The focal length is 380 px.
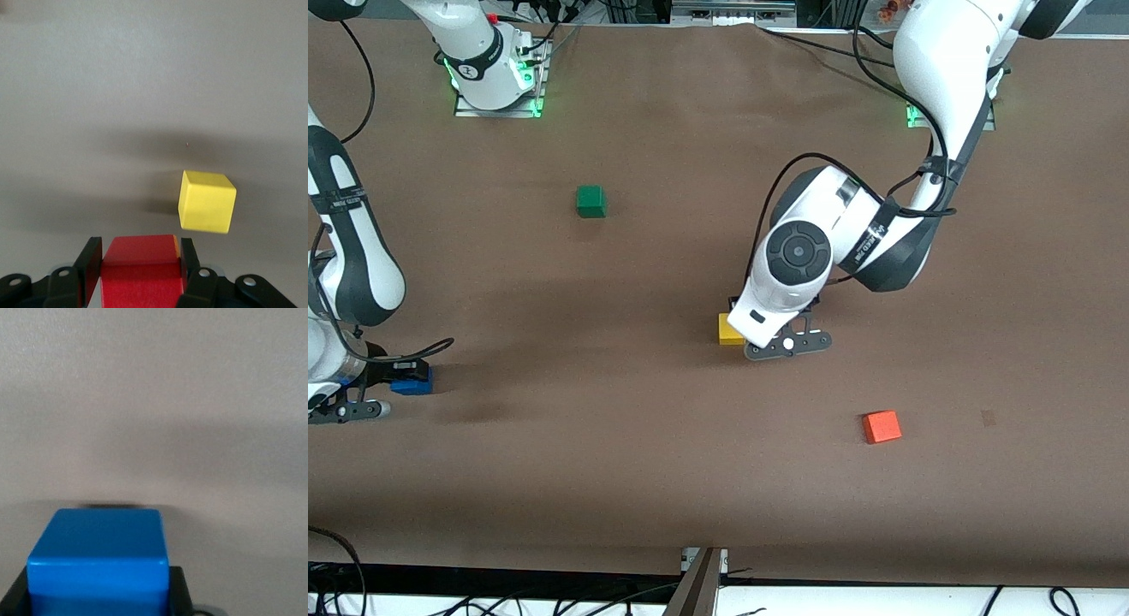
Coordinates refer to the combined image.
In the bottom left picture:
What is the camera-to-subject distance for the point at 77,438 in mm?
182

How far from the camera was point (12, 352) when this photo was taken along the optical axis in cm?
17.3

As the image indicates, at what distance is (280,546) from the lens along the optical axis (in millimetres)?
196

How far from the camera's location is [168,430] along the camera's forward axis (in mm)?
182

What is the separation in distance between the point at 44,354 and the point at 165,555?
109 millimetres

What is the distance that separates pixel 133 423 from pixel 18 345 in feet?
0.216

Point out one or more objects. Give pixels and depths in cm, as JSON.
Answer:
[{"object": "blue block", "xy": [97, 589], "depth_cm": 13.0}]

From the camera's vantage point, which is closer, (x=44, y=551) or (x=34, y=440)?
(x=44, y=551)

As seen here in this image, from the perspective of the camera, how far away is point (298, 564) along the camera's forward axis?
0.198 metres

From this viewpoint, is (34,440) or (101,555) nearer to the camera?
(101,555)

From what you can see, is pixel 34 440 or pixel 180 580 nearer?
pixel 180 580

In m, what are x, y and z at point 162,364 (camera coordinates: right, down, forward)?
(0.004, -0.046, 0.176)

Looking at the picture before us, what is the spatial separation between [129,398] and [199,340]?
42 millimetres

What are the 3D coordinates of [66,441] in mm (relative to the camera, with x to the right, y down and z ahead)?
(-43, -10, 182)

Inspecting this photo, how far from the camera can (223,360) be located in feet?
0.579

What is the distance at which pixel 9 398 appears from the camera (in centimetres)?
17.7

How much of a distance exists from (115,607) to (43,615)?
2.6 centimetres

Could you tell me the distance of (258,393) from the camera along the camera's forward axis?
18.0cm
